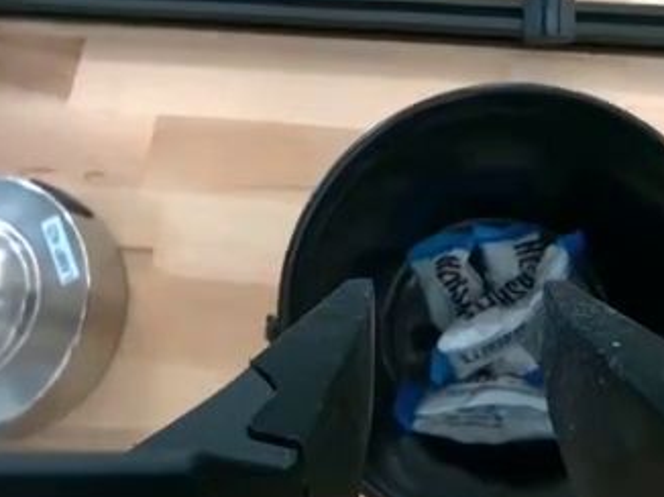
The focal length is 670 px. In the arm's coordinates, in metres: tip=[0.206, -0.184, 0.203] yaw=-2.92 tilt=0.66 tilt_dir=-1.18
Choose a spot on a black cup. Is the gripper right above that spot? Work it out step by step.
Black cup: at (526, 302)
Going straight down, the gripper lands at: (490, 368)
Offset right in the image ~ 0.015 m
Offset up in the image ~ 0.025 m
Image right, in the arm's axes = (cos(yaw), sin(yaw)) = (cos(-2.92), sin(-2.92)) = (-0.976, -0.220)
Image up, in the arm's axes = (-sin(yaw), cos(yaw)) = (0.220, -0.976)
Move = offset right * image right + offset up * image up = 0.015 * (-0.976, -0.220) + 0.025 * (0.220, -0.976) = (-0.009, -0.028) m
New position = tip + move = (0.206, -0.184) + (-0.009, -0.028) = (0.197, -0.212) m
Distance to move = sqrt((-0.009)**2 + (-0.028)**2) = 0.029 m
Lined up (within 0.02 m)? 0.029 >= 0.02, so no
